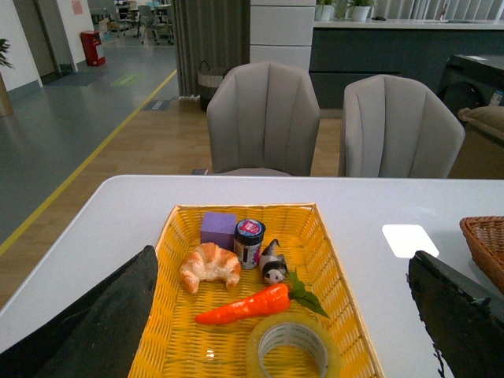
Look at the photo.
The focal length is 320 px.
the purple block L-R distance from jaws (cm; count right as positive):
-6.5
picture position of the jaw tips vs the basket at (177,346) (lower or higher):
higher
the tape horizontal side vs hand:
right
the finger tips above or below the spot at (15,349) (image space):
above
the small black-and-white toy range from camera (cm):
50.1
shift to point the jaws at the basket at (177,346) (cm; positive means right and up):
[-10.6, -31.1]
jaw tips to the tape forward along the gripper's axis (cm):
18.1
